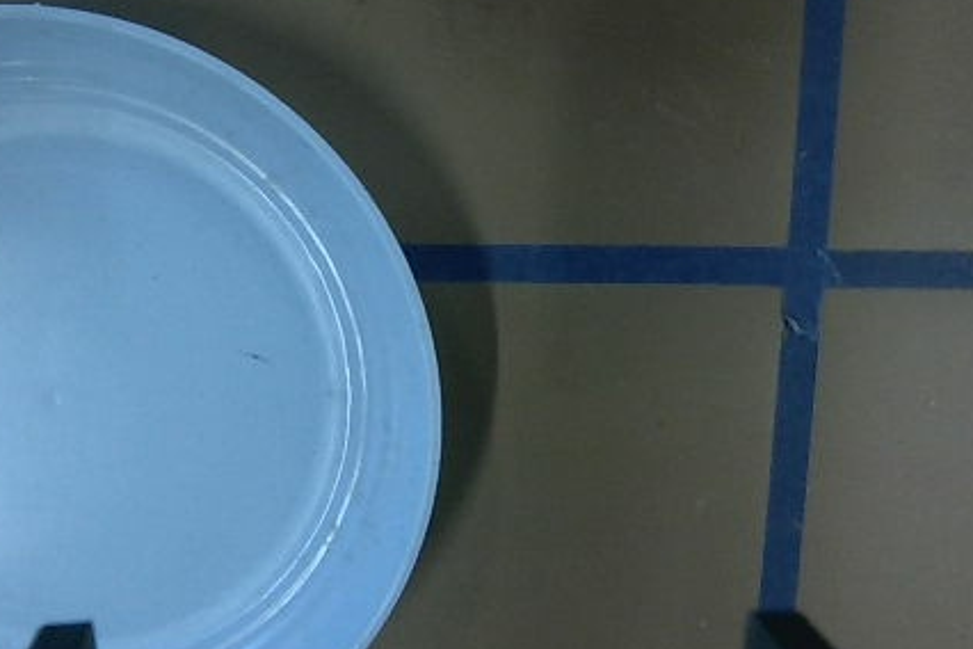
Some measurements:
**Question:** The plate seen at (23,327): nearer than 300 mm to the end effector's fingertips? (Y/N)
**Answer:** Y

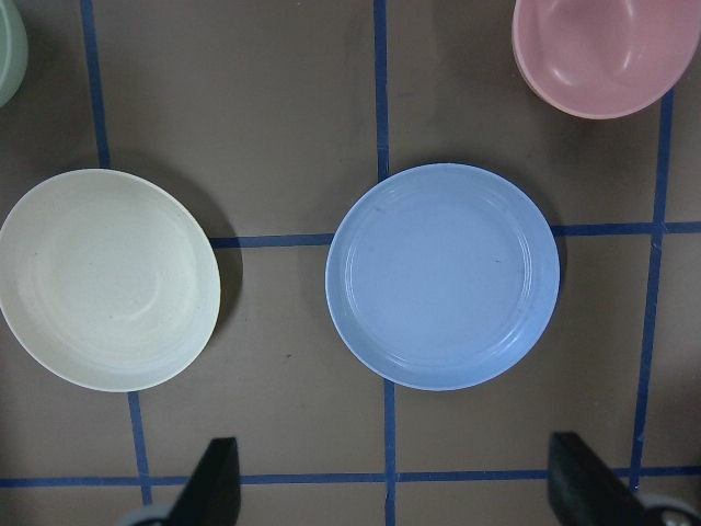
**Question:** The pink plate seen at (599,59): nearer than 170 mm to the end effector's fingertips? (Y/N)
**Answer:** N

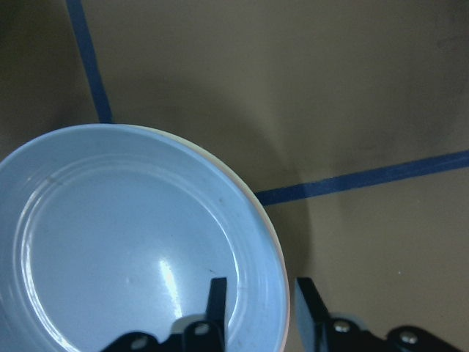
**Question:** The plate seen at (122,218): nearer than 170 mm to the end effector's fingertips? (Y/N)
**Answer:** Y

